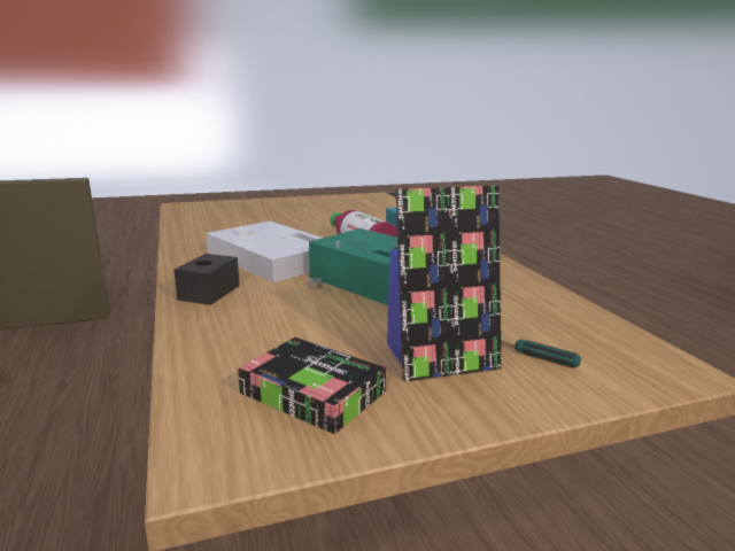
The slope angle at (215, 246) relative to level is 90°.
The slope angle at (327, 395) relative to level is 0°.
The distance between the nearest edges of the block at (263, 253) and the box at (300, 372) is 24.1 centimeters.
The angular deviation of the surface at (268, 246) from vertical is 90°.
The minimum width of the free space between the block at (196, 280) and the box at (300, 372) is 19.4 centimeters.
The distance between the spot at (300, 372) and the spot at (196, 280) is 27.6 centimeters.
